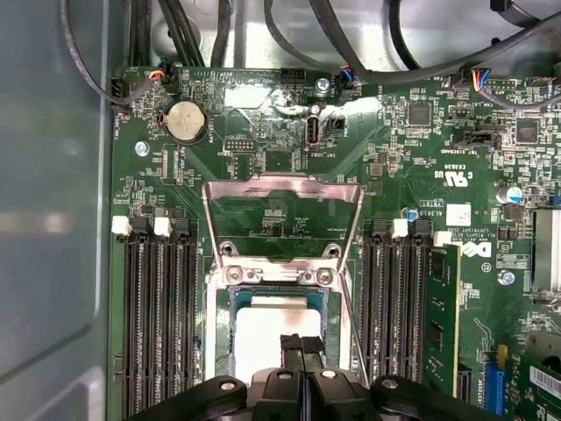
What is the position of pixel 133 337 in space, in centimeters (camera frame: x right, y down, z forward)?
(-7.7, 6.4, 18.0)

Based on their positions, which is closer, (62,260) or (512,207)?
(62,260)

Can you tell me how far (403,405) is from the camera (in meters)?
0.10

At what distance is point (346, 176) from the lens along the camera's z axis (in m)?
0.18

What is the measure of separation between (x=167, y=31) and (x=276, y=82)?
73 mm

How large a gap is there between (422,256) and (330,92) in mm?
98

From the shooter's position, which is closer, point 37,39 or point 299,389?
point 299,389

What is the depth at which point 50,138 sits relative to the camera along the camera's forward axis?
138 mm

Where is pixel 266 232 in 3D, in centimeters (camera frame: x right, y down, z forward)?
(-0.7, 0.9, 18.3)

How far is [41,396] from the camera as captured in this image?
13.6 cm

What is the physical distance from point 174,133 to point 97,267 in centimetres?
7.8

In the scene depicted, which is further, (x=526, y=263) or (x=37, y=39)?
(x=526, y=263)

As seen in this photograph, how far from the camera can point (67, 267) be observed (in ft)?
0.50

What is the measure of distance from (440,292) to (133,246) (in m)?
0.15

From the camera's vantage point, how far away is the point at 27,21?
124mm

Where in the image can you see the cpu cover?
(283,186)

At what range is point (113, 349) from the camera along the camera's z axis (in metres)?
0.18

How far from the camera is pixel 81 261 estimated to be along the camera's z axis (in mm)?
162
